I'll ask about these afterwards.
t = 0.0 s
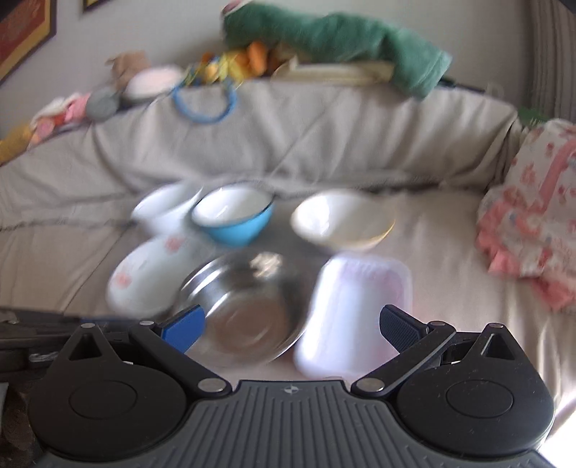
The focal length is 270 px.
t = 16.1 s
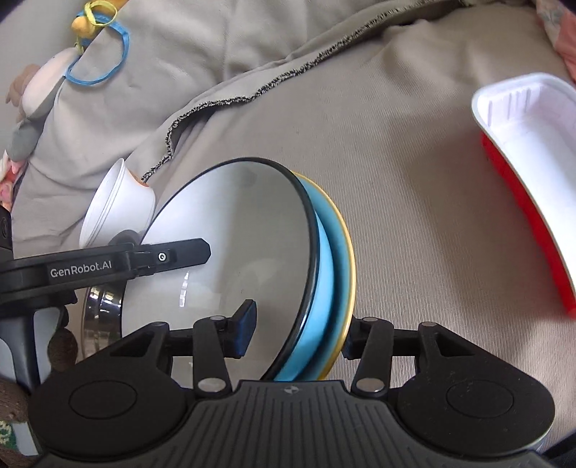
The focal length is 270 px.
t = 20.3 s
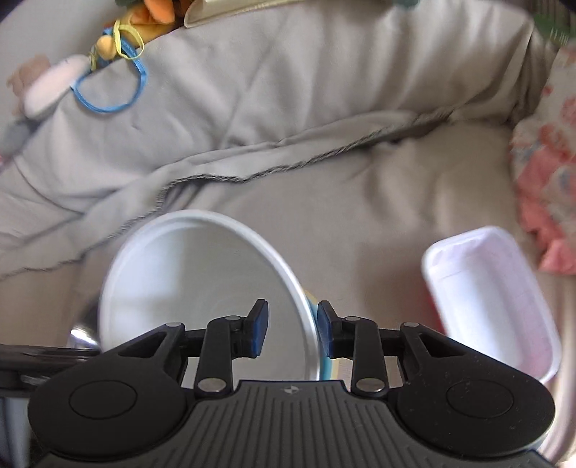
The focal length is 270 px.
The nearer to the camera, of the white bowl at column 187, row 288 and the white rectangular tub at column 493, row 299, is the white bowl.
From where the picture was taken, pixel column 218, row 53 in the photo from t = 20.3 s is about 34.1 cm away.
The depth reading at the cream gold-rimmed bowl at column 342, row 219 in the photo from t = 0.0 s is 47.0 cm.
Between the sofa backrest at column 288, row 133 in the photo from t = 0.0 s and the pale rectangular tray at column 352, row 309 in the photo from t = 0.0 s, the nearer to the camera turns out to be the pale rectangular tray.
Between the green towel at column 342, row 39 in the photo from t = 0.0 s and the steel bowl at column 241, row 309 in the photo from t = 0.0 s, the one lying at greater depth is the green towel.
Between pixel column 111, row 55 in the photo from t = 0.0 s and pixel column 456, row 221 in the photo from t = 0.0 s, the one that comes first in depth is pixel column 456, row 221 in the photo from t = 0.0 s.
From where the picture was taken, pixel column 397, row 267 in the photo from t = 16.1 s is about 16.2 cm away.
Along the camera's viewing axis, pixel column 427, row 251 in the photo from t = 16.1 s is 15.6 cm out.
